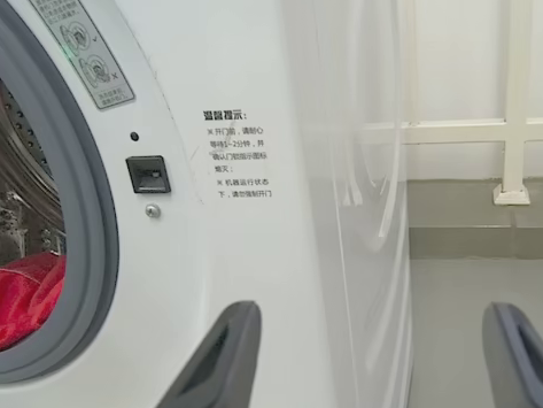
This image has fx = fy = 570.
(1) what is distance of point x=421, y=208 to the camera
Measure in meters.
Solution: Point x=421, y=208 has a depth from the camera of 1.095 meters.
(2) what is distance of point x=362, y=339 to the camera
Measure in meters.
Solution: Point x=362, y=339 has a depth from the camera of 0.397 meters.
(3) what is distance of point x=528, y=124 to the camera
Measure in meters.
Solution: Point x=528, y=124 has a depth from the camera of 0.991 meters.
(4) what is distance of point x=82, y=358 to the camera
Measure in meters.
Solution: Point x=82, y=358 has a depth from the camera of 0.411 meters.
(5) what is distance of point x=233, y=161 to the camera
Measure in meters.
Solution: Point x=233, y=161 has a depth from the camera of 0.287 meters.
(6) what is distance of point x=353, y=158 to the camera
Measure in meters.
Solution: Point x=353, y=158 has a depth from the camera of 0.367 meters.
